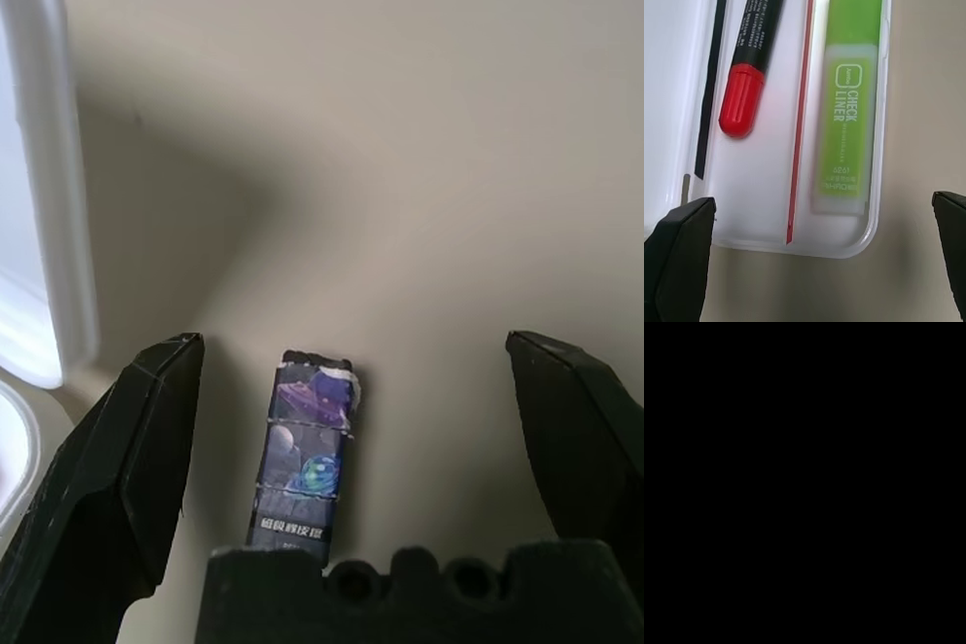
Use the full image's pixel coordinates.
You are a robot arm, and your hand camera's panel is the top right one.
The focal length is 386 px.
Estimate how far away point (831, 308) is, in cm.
16.8
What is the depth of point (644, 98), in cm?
17.0
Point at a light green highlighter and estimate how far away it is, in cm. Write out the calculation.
Position in the image: (848, 105)
Endpoints: (822, 89), (875, 93)
Size in pixels = sqrt((875 - 822)^2 + (93 - 89)^2) = 53 px
Real size: about 2.4 cm
Depth = focal length * real size / size in pixels = 386 * 2.4 / 53 = 17.5 cm
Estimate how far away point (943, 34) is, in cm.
18.3
